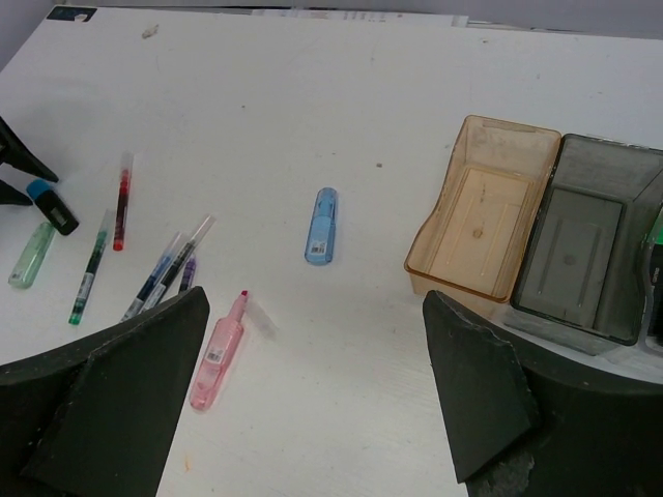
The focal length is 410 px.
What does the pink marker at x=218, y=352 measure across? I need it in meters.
0.026 m
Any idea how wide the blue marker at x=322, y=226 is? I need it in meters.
0.026 m
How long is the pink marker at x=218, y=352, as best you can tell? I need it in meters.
0.116 m
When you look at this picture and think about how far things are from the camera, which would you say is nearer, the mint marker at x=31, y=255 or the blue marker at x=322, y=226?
the blue marker
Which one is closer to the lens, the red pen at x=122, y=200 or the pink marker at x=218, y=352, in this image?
the pink marker
